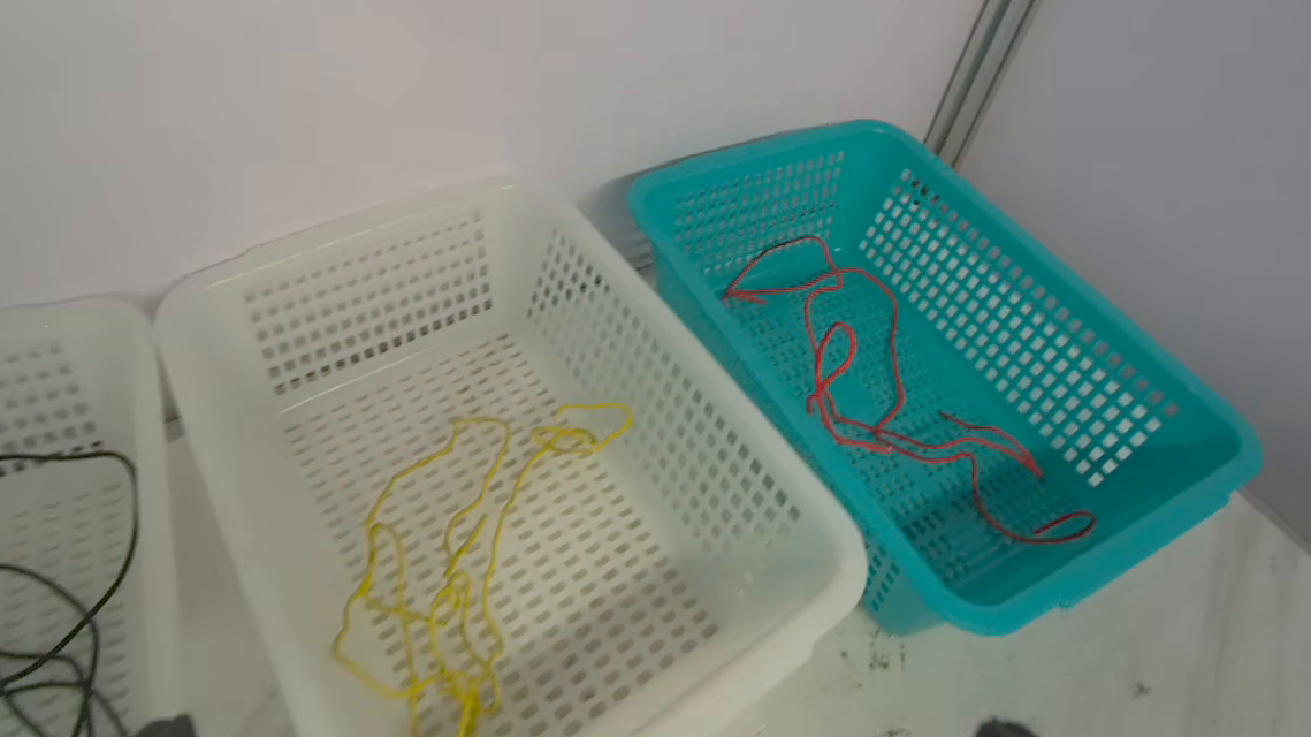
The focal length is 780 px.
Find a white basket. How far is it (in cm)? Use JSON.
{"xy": [685, 556], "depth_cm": 47.9}
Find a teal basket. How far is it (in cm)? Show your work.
Pixel: (1022, 355)
Endpoints: (804, 131), (1102, 584)
Size in pixels = √((1102 - 804)² + (584 - 131)²) = 542 px
Real size ≈ 36.0 cm
Distance from the camera = focal length · real size / size in pixels = 780 · 36.0 / 542 = 51.8 cm
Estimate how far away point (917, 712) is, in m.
0.44
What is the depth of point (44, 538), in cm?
45.1
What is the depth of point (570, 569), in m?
0.47
